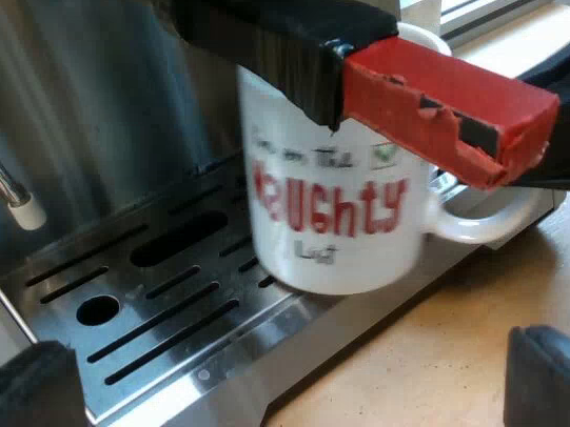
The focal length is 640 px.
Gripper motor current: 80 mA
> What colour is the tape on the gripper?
Red
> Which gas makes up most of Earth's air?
Nitrogen
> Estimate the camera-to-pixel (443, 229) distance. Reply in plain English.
The depth is 11.5 inches.
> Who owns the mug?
Can't tell from the photo.
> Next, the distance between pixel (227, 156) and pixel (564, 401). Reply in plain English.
About 11.8 inches apart.
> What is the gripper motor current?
80 mA
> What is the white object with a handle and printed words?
A mug
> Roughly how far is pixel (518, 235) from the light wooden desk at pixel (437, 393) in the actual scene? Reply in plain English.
It comes to 5.2 inches.
